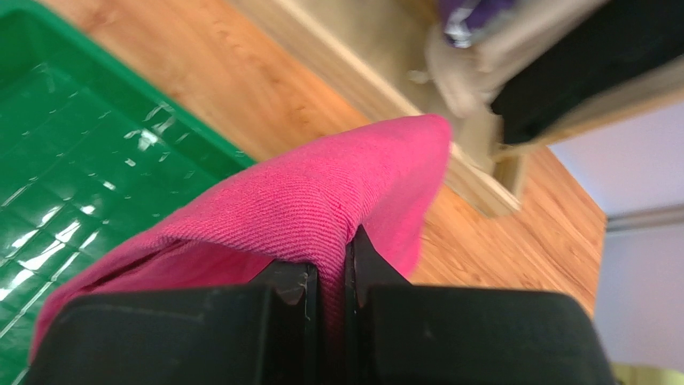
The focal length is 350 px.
- Now find how far the surface at (209,219) is from the surface at (257,132). Round it. Use a full sentence.
- Taking depth into account, the surface at (257,132) and the surface at (209,219) are 28 cm apart.
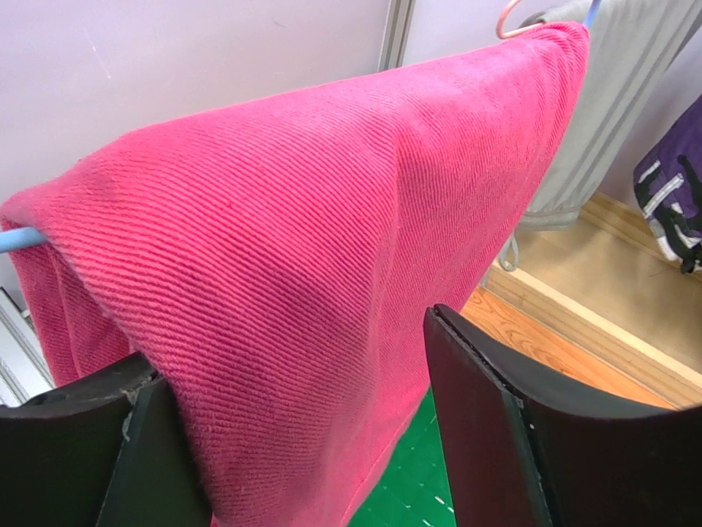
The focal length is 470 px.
- Now find how far the surface at (670,169) is from the surface at (654,118). Round it. Use a full sentence.
- Taking depth into account, the surface at (654,118) and the surface at (670,169) are 19 cm apart.
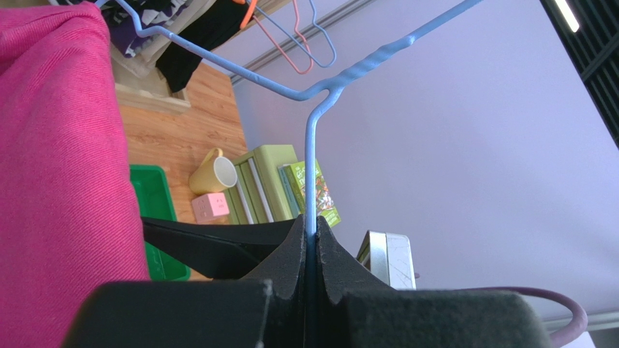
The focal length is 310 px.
- Now find how far the surface at (426,124) is from the surface at (537,206). Round it. Use a full sentence.
- Taking depth into account, the surface at (537,206) and the surface at (426,124) are 34 cm apart.
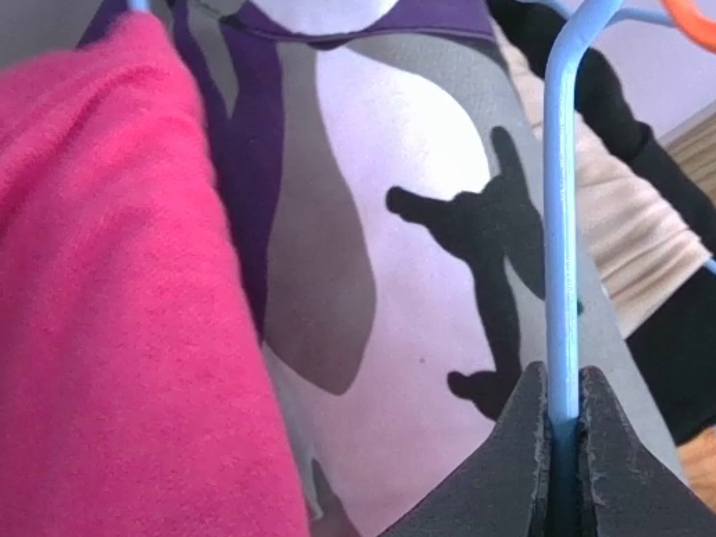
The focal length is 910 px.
- Now find how far the surface at (611,206) is from the surface at (388,32). Round it. Use a full sentence.
- Taking depth into account, the surface at (388,32) and the surface at (611,206) are 14 cm apart.
